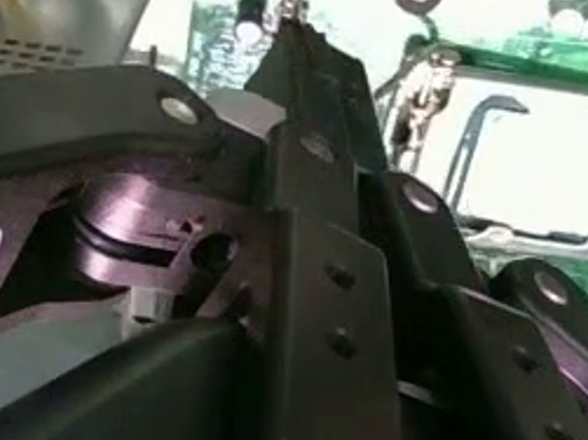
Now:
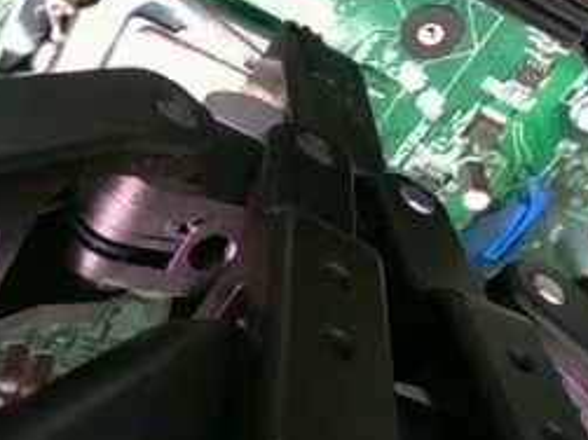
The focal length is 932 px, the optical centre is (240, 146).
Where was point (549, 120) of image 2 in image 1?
out of view
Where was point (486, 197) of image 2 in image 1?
out of view
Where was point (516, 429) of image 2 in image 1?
on the gripper
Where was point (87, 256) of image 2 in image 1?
on the gripper
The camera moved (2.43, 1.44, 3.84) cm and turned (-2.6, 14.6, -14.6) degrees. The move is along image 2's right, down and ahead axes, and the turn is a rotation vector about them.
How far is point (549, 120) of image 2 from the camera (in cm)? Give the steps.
In image 1: out of view, so can't triangulate
Depth by eye ≈ 19.5 cm
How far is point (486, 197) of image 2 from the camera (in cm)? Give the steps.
In image 1: out of view, so can't triangulate
Depth by eye ≈ 19.2 cm
